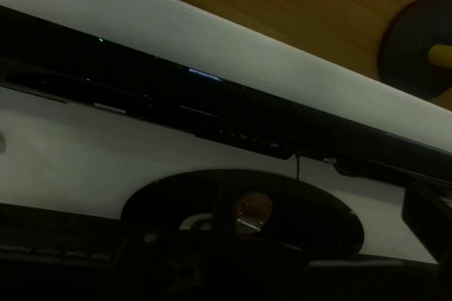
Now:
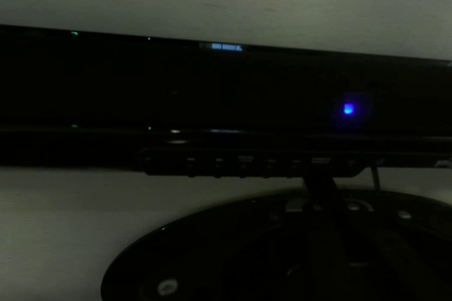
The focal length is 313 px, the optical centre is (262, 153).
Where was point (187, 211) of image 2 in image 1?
[192, 170]
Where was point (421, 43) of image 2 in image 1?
[334, 106]
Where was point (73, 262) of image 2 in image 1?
[112, 188]
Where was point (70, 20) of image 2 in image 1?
[169, 55]
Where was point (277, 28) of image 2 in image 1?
[267, 82]
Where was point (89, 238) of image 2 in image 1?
[128, 173]
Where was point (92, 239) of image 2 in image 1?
[130, 175]
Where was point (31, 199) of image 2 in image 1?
[106, 141]
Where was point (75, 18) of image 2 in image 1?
[172, 54]
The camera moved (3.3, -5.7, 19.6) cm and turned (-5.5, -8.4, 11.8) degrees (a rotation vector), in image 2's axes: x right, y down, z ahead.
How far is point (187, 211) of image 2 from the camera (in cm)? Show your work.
In image 1: (192, 170)
Lens distortion: small
Without the rotation = (192, 170) rotated by (5.5, 8.4, -11.8) degrees = (241, 149)
Disparity in y = 149 - 211 = -62 px
Pixels from centre = 149 - 153 = -4 px
Depth = (focal length * move down - pixels from centre * move ahead) / disparity = (313 * (-5.7) - (-4) * 19.6) / (-62) = (-1784.1 - (-78.4)) / (-62) = -1705.7 / (-62) = 27.5 cm
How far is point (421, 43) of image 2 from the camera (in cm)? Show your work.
In image 1: (334, 106)
Lens distortion: small
Without the rotation = (334, 106) rotated by (5.5, 8.4, -11.8) degrees = (371, 52)
Disparity in x = 371 - 421 = -50 px
Pixels from centre = 371 - 262 = 109 px
Depth = (focal length * move right - pixels from centre * move ahead) / disparity = (313 * 3.3 - 109 * 19.6) / (-50) = (1032.9 - 2136.4) / (-50) = -1103.5 / (-50) = 22.1 cm
